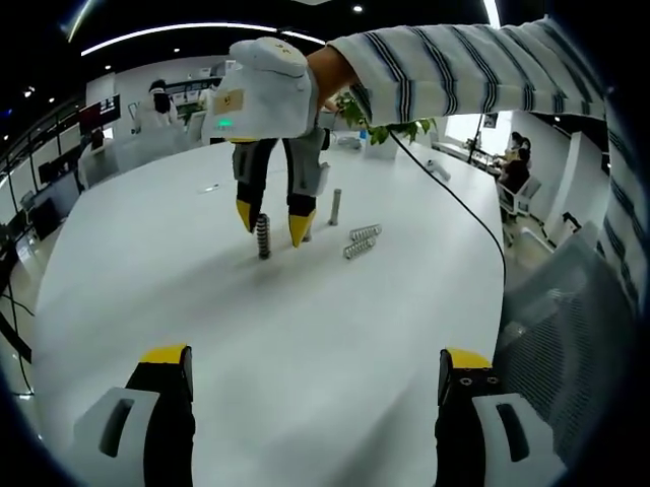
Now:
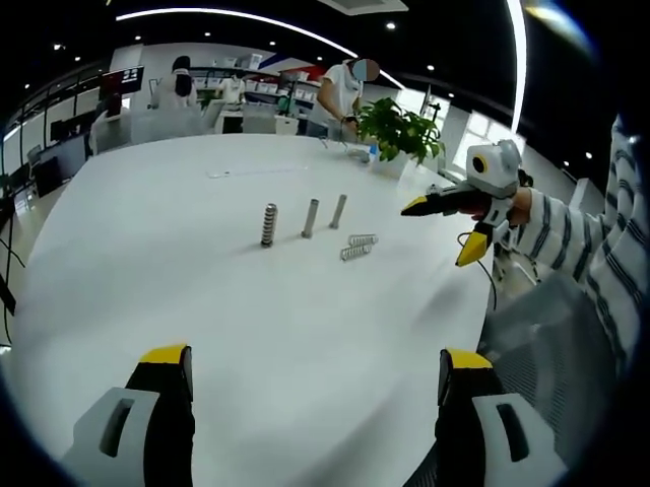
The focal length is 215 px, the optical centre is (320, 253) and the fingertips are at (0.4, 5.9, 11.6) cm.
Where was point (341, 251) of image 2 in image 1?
[344, 249]
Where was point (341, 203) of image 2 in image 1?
[337, 198]
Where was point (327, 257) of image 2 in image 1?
[330, 258]
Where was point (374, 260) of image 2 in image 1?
[380, 253]
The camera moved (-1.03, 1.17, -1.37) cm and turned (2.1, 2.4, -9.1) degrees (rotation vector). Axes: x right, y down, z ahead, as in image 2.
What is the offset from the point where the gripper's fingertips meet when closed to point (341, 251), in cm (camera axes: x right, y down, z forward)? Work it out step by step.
In image 1: (344, 249)
Lens distortion: small
With the camera's turn undone = (344, 249) rotated by (-2.1, -2.4, 9.1) degrees = (335, 260)
Parallax in y = 260 - 251 = 9 px, too small to triangulate
Depth by eye ~ 30.1 cm
Right of the camera = (x - centre x) * depth / focal length = (341 - 320) * 30.1 / 215 = 2.9 cm
Down from the camera = (y - centre y) * depth / focal length = (251 - 253) * 30.1 / 215 = -0.3 cm
From the fingertips = (right, down, depth) - fingertips = (2.9, -0.3, 30.1) - (0.4, 5.9, 11.6) = (2.5, -6.2, 18.5) cm
Would closing now pinch that exact spot? no
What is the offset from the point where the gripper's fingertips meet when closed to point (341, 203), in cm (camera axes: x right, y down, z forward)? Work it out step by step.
In image 1: (337, 198)
Lens distortion: small
With the camera's turn undone = (337, 198) rotated by (-2.1, -2.4, 9.1) degrees = (336, 209)
Parallax in y = 209 - 203 = 6 px, too small to triangulate
Depth by eye ~ 33.2 cm
Right of the camera ~ 3.4 cm
Down from the camera ~ -7.8 cm
From the fingertips = (right, down, depth) - fingertips = (3.4, -7.8, 33.2) - (0.4, 5.9, 11.6) = (3.0, -13.7, 21.6) cm
Would closing now pinch that exact spot? no
